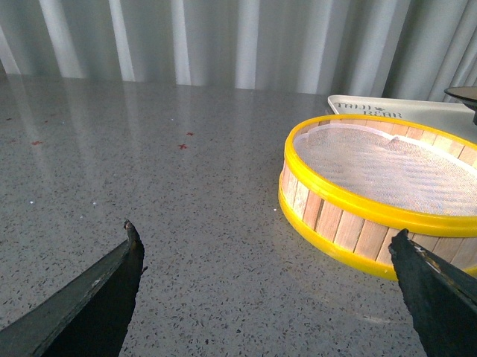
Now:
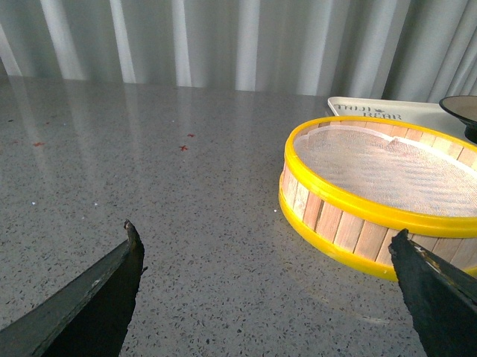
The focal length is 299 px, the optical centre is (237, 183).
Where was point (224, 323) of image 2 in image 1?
[223, 323]
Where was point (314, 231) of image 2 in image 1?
[314, 230]
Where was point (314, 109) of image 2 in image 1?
[314, 107]
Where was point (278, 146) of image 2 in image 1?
[278, 145]
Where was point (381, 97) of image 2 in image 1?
[382, 95]
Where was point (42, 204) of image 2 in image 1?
[40, 203]
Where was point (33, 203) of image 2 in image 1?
[31, 202]
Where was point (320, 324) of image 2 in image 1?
[320, 324]
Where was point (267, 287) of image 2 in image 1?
[267, 287]
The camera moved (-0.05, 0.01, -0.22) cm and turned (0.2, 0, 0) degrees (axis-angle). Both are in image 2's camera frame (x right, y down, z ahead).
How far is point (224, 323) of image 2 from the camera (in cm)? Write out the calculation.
In image 1: (223, 323)
Lens distortion: small
With the camera's turn undone = (223, 323) rotated by (-0.2, 0, 0) degrees = (223, 324)
Disparity in x = 223 - 224 = -1 px, too small to triangulate
Depth by eye ~ 20.6 cm
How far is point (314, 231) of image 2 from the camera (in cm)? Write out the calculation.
In image 1: (314, 230)
Lens distortion: small
With the camera's turn undone = (314, 230) rotated by (-0.2, 0, 0) degrees = (314, 231)
Disparity in x = 314 - 314 = 0 px, too small to triangulate
Depth by eye ~ 27.0 cm
